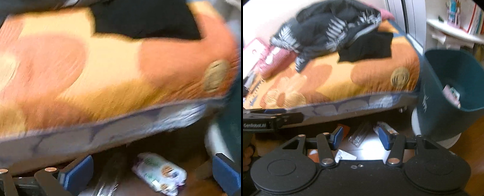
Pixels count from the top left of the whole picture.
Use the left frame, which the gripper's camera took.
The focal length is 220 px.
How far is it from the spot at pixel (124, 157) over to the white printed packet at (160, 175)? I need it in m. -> 0.123 m
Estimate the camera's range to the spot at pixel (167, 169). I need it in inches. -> 25.1 in
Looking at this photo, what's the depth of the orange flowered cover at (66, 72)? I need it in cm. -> 36.0 cm
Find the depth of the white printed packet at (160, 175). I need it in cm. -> 63.4 cm
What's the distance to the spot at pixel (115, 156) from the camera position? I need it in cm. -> 67.6 cm
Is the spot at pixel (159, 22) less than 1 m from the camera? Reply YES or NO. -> YES
